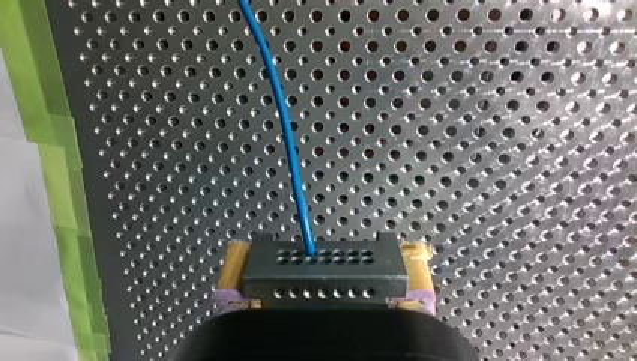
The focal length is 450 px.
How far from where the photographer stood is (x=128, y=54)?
35.8cm

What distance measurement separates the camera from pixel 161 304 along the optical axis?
0.451 metres

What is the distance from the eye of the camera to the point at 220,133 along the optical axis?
1.209ft

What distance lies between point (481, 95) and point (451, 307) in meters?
0.184

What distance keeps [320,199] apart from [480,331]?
7.35 inches

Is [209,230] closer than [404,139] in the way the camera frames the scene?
No

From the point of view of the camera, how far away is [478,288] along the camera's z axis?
1.256 feet

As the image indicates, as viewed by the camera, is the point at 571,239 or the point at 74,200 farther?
the point at 74,200

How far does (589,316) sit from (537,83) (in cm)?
20.2

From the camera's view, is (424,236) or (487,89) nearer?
(487,89)

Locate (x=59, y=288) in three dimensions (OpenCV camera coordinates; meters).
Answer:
(-0.269, 0.098, 0.468)

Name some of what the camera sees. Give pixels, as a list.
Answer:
- connector (323, 283)

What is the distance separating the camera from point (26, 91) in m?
0.384

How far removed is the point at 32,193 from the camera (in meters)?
0.428

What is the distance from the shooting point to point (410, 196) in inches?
14.22

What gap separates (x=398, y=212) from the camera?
369 millimetres

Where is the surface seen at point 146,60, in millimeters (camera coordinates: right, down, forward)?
(-136, -103, 355)

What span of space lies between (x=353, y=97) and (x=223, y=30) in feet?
0.357
